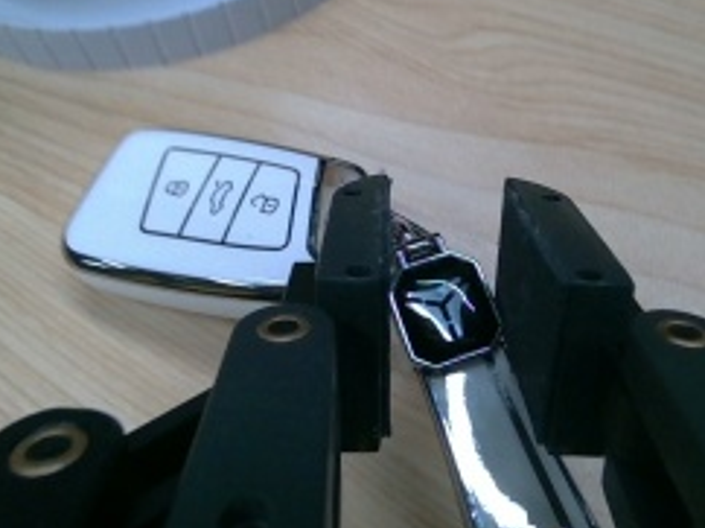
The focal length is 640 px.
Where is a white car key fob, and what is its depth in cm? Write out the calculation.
Location: (193, 228)
Endpoints: (192, 307), (227, 139)
Apparent size = √((227 − 192)² + (307 − 139)²) = 172 px
Actual size ≈ 3.9 cm
Distance from the camera = focal length × actual size ÷ apparent size = 640 × 3.9 ÷ 172 = 14.5 cm
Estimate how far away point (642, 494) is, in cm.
6.7
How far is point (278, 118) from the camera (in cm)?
17.0
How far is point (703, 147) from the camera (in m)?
0.16
